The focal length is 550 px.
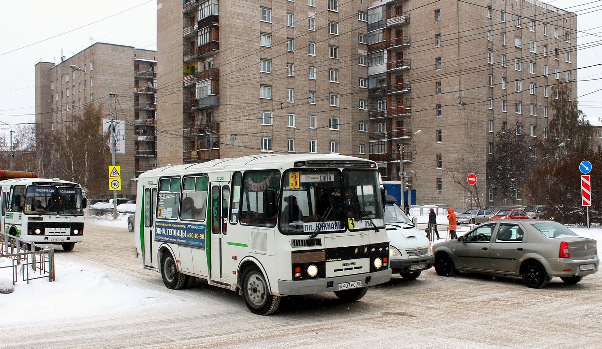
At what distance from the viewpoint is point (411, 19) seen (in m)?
56.5

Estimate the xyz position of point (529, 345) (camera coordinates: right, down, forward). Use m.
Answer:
(2.98, 2.23, 7.16)

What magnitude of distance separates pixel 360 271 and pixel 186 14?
4972 centimetres

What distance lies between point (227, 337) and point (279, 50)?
4445cm

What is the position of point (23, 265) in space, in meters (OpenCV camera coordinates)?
(-6.22, 2.04, 12.31)

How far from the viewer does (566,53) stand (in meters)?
65.2

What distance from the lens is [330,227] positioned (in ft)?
29.7

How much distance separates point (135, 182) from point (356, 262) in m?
72.3

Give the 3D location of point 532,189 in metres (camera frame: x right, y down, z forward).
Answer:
(13.15, 0.84, 31.14)

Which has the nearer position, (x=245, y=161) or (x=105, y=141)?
(x=245, y=161)

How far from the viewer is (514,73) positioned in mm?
58219

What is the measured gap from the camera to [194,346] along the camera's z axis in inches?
290

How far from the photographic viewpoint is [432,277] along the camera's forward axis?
1376 cm

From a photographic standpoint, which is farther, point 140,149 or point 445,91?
point 140,149

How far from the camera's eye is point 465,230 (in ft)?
114

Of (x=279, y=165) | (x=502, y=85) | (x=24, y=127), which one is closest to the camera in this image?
(x=279, y=165)

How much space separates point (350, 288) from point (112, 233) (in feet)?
83.9

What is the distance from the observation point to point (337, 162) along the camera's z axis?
9.30 metres

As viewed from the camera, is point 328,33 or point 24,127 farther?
point 24,127

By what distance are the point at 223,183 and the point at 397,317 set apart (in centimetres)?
396

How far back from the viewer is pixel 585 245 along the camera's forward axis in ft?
38.1

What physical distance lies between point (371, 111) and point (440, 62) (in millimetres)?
10462

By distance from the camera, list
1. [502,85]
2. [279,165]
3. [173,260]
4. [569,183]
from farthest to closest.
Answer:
[502,85] > [569,183] > [173,260] > [279,165]
